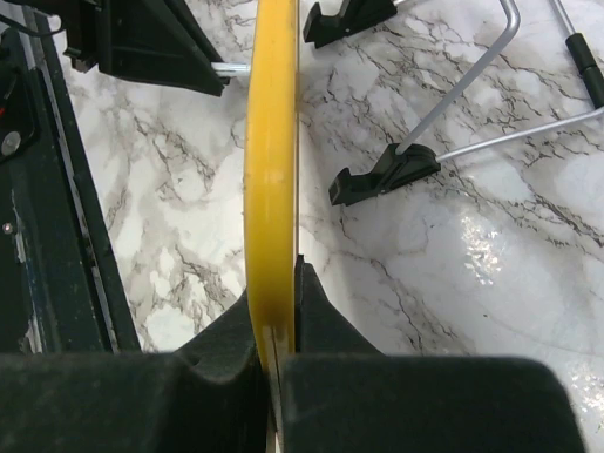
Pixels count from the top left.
<question>What distance is the point at (154, 148) from the camera at (centimetres)?</question>
<answer>About 42.4 cm from the camera.</answer>
<question>Measure how much further back the point at (304, 134) is relative to the point at (588, 276). Report lengths in centimetres.</question>
<answer>Depth difference is 10.4 cm.</answer>
<question>How much more remote from the camera is the point at (400, 252) than the point at (345, 432) (centimetres)?</question>
<answer>The gap is 27.3 cm.</answer>
<question>Camera-to-point at (343, 121) range (centimetres)?</question>
<answer>Somewhere near 35.0 cm.</answer>
